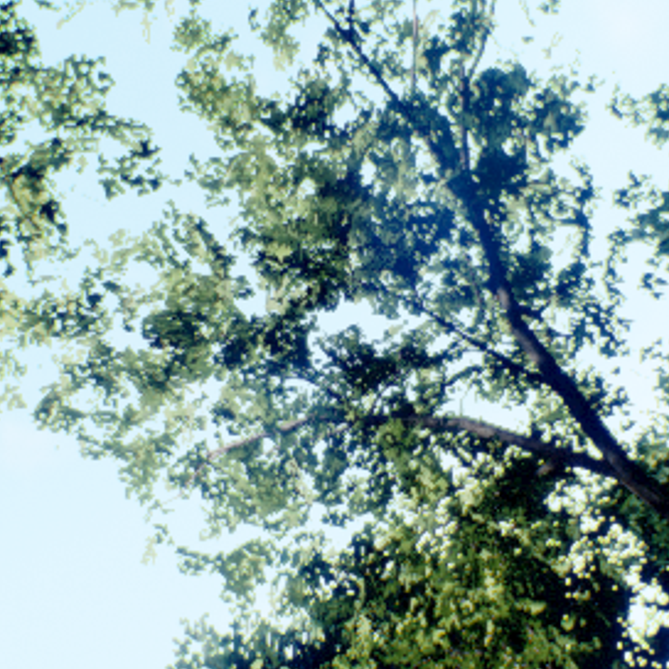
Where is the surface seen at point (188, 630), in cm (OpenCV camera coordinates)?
(-812, 1656, 4401)

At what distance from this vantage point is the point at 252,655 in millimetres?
42657

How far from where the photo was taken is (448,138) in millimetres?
19424

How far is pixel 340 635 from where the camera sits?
4533 cm

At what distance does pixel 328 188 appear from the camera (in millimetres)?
17573

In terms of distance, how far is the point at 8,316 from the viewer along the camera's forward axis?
16840 millimetres

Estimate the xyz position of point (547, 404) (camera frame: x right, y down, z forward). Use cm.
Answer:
(939, 309, 3442)

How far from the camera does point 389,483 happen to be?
693 inches

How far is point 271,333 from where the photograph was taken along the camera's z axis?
61.6 ft

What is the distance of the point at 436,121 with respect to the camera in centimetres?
2220

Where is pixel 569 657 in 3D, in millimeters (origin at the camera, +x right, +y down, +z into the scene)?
(8477, 11632, 28084)

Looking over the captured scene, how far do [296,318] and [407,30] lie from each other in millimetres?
9976

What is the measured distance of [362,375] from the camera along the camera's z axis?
20374 mm
